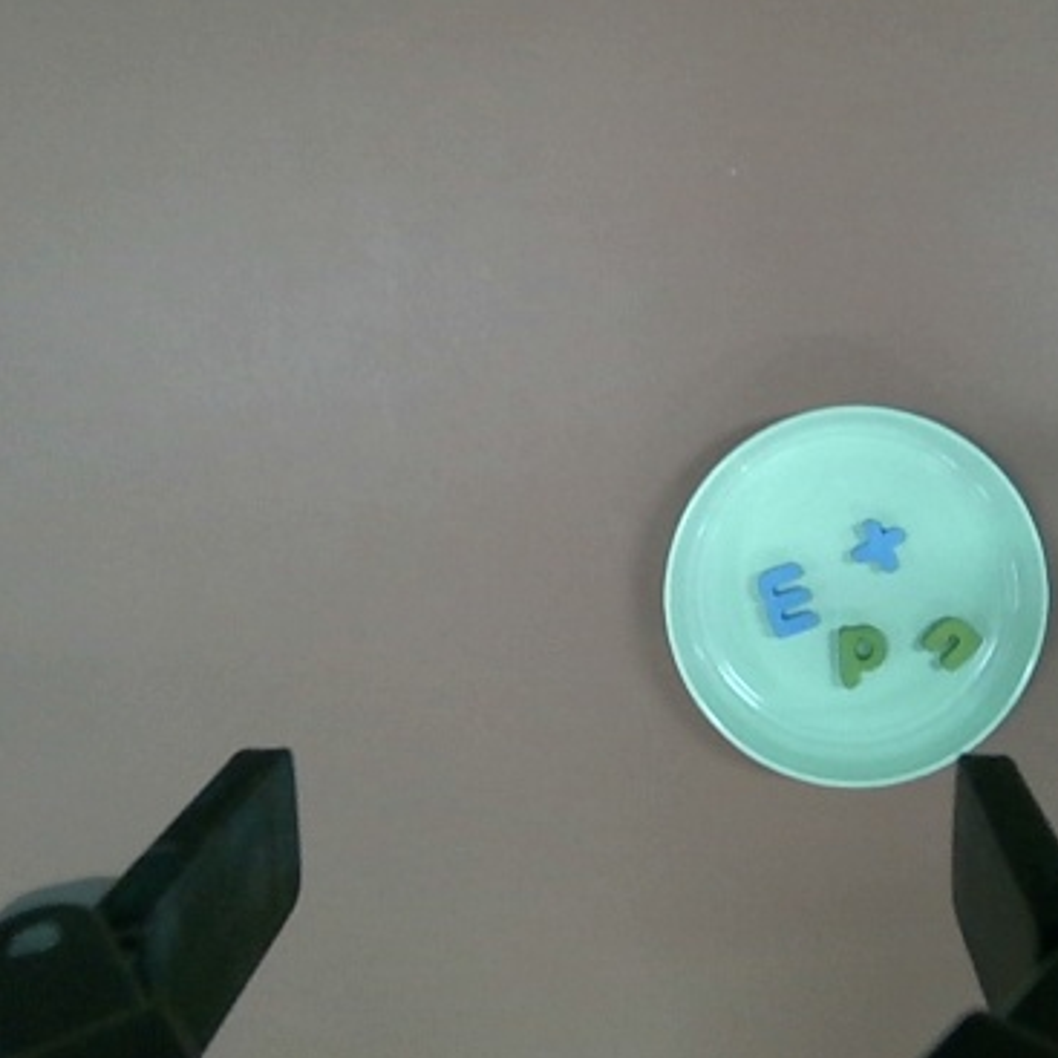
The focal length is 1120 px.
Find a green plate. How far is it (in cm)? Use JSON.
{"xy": [797, 598], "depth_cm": 60.3}
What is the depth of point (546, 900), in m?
0.61
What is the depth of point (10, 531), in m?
0.61
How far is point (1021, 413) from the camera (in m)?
0.61
